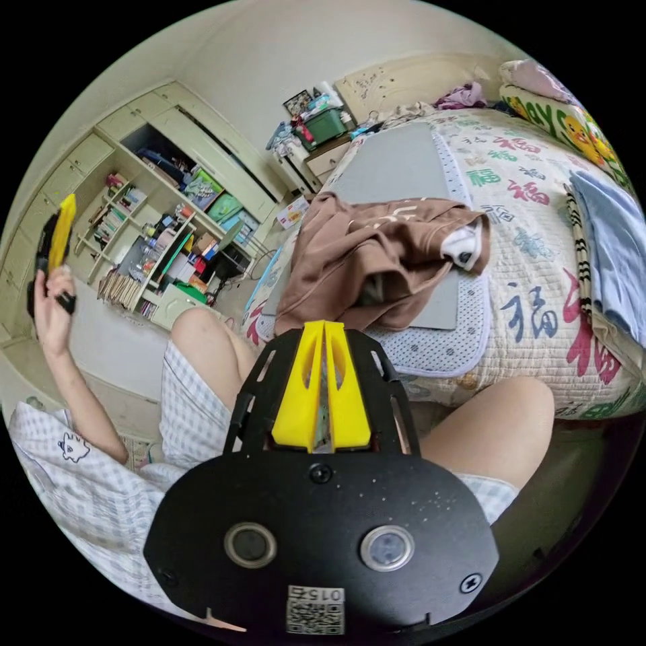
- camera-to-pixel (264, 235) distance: 2.517 m
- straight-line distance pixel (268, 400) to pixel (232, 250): 2.506 m
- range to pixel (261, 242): 2.485 m
